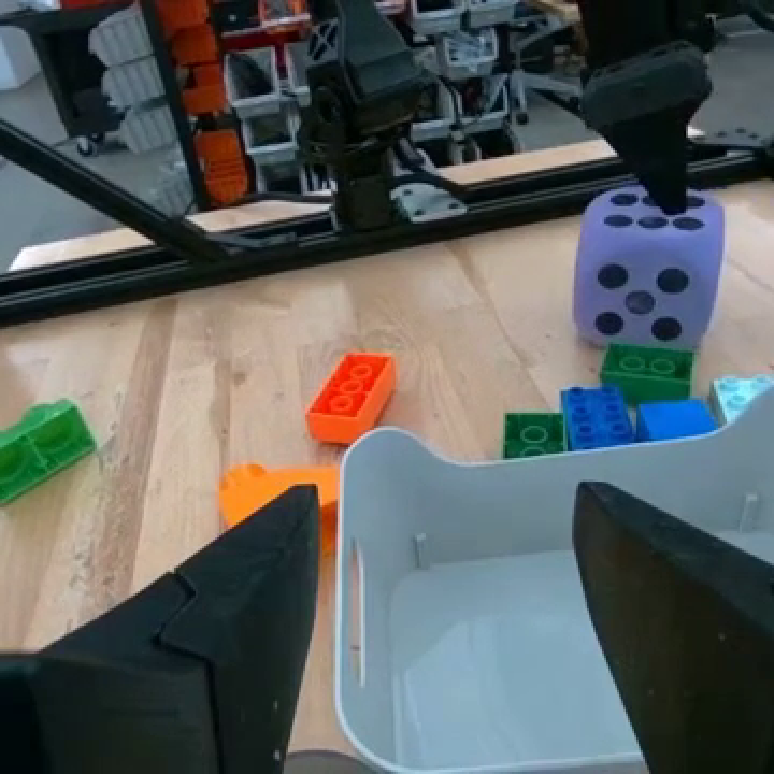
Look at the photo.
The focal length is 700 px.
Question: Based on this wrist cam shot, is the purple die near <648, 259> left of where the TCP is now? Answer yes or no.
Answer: No.

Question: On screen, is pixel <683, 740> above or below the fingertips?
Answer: Pixel <683, 740> appears below the fingertips in the picture.

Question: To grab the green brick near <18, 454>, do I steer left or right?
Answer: Looks like left.

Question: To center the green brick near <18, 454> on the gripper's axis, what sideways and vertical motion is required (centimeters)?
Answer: Go 21.6 centimetres to the left and 11.7 centimetres down.

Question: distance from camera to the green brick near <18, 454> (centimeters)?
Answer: Somewhere near 39.4 centimetres.

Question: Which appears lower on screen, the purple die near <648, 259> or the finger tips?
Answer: In the frame, the finger tips appear lower than the purple die near <648, 259>.

